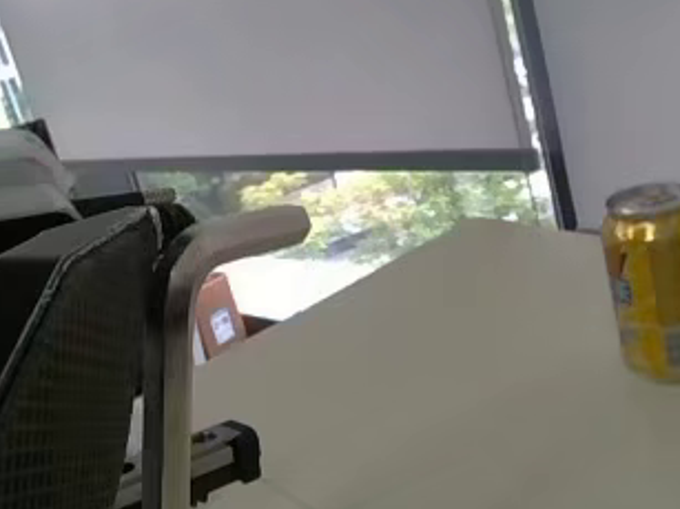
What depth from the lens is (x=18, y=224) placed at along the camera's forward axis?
0.490 feet

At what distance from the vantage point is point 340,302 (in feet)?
2.56

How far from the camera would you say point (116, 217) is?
0.318ft

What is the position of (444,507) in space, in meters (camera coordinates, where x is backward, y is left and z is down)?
(-0.473, -0.056, 0.134)

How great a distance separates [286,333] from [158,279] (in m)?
0.64

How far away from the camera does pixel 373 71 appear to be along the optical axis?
45.61 inches

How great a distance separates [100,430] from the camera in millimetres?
82

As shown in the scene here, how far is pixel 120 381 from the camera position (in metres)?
0.09

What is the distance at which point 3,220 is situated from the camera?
0.484 feet

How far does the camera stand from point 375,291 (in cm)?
78.3

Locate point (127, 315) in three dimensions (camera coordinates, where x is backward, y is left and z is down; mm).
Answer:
(-90, 22, 6)

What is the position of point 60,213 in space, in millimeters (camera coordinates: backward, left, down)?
(-154, 49, -7)

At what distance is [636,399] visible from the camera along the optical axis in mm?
521
